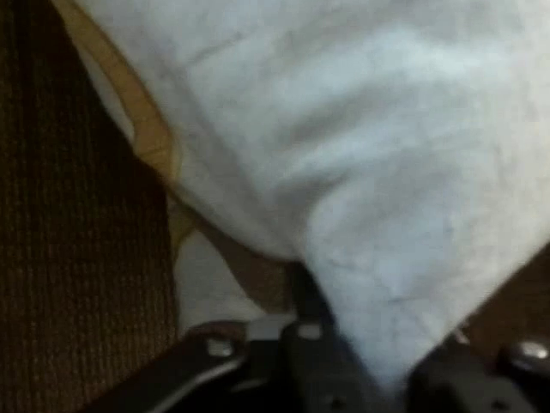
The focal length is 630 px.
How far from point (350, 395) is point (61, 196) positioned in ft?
0.63

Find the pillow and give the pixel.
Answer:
(390, 84)

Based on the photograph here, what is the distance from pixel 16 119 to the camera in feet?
0.82

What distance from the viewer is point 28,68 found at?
0.838 ft

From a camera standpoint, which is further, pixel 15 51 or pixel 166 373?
pixel 15 51

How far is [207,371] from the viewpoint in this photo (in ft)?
0.36

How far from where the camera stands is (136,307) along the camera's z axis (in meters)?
0.27

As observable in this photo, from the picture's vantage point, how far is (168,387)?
0.344 ft

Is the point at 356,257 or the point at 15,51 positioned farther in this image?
the point at 15,51

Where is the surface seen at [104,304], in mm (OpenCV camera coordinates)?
(-73, 42, 262)

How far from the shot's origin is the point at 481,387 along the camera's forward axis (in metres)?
0.10

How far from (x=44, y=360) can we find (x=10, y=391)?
1.7 centimetres

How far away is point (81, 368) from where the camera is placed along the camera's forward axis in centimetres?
25.2

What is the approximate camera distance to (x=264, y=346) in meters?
0.13

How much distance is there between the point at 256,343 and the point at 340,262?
0.03 meters

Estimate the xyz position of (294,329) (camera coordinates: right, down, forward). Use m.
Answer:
(0.004, 0.025, 0.129)
